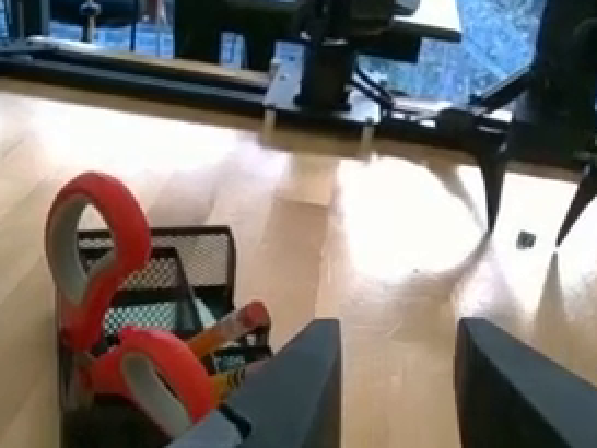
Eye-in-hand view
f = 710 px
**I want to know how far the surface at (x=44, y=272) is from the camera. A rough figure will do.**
476 mm

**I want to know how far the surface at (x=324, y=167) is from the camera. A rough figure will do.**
702 mm

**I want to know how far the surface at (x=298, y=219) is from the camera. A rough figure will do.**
596 mm

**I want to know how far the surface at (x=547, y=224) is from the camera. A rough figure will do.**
658 mm

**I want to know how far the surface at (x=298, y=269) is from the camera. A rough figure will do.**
523 mm

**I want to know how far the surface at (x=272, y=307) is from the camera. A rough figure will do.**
474 mm

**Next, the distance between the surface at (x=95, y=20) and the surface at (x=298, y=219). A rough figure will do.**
2283 mm

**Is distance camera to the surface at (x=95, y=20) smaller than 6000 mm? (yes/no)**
yes

